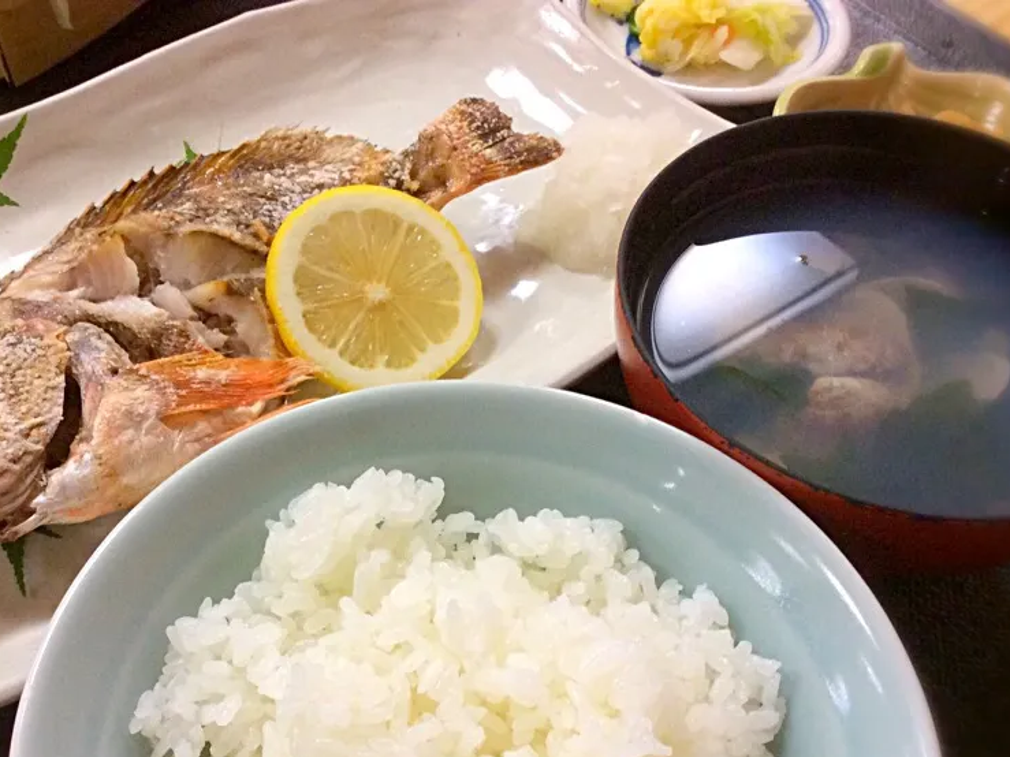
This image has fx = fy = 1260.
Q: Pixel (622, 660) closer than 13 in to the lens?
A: yes
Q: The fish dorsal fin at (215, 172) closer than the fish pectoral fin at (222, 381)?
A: no
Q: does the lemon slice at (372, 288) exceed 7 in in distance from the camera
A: yes
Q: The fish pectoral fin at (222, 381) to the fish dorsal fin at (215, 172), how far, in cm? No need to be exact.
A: Roughly 8 cm in a straight line.
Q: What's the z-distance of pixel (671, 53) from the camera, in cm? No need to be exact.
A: The camera is 44 cm from pixel (671, 53).
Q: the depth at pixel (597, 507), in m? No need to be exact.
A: It's about 0.25 m away.
